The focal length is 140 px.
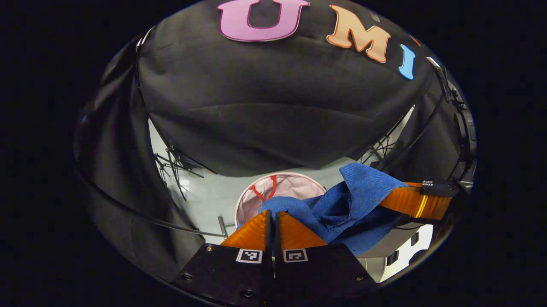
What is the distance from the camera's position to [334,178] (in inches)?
41.38

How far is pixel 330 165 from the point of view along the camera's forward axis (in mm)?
1113

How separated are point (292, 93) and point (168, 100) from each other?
48.7 cm

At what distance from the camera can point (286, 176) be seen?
0.54 metres

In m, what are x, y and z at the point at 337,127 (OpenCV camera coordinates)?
(0.317, -0.157, 0.601)

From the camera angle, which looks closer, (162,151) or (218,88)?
(218,88)

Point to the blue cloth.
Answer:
[342,204]

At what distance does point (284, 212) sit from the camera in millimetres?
136

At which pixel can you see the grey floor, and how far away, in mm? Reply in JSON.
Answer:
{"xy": [204, 200], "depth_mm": 904}

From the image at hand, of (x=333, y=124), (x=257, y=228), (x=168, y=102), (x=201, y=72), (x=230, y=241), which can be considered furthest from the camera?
(x=333, y=124)

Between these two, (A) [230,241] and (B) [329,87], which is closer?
(A) [230,241]

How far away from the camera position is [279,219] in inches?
4.75

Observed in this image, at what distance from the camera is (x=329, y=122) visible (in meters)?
0.57

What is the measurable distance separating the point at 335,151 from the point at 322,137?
0.19 meters

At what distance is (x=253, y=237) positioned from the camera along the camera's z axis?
0.295 ft

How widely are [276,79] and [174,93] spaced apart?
384 mm

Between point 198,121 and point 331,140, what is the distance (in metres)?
0.66

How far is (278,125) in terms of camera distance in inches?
22.39

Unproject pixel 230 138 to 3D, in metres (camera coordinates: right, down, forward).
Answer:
(-0.196, -0.093, 0.604)
